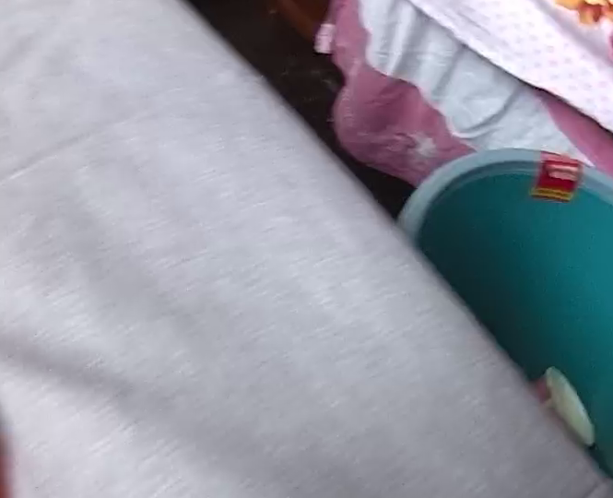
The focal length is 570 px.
1. depth from camera for the surface at x=41, y=175
Answer in a sentence.
It's about 9.5 inches away.
2. How far into the scene is the surface at x=4, y=423, counting from the camera? Tell me briefly.
Depth: 6.8 inches.
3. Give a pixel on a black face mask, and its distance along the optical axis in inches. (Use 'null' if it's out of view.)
null
